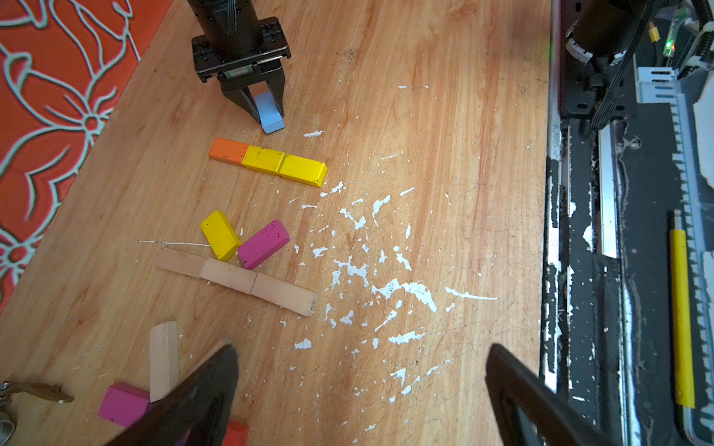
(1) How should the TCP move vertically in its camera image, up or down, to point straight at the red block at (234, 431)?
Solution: down
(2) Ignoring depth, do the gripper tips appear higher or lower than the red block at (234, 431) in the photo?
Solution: higher
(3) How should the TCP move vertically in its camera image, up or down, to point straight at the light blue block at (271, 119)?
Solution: up
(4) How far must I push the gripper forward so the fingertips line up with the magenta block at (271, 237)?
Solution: 19.9 cm
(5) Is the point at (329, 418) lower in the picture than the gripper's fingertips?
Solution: yes
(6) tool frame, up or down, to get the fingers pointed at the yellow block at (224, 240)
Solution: down
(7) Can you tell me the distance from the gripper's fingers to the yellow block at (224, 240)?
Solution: 28.4 cm
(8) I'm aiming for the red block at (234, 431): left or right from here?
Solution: left
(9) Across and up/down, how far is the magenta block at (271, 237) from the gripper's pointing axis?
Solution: left by 11.0 cm; down by 7.3 cm
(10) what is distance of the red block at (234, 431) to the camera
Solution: 25.2 cm
